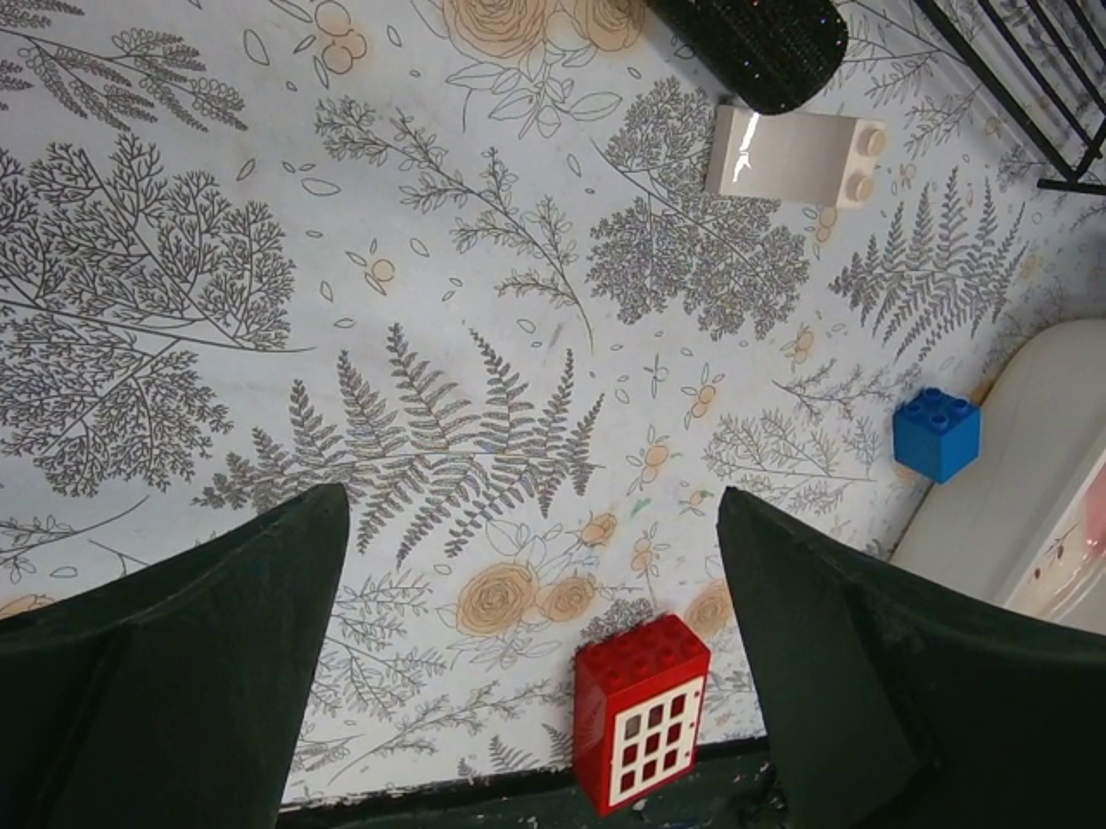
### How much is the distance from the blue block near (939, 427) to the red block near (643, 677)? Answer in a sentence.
The real-world distance between the blue block near (939, 427) and the red block near (643, 677) is approximately 21.3 centimetres.

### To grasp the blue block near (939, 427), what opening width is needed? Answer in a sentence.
The physical width of the blue block near (939, 427) comes out to 5.2 centimetres.

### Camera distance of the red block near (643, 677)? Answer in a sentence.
Measured from the camera, the red block near (643, 677) is 33.5 centimetres away.

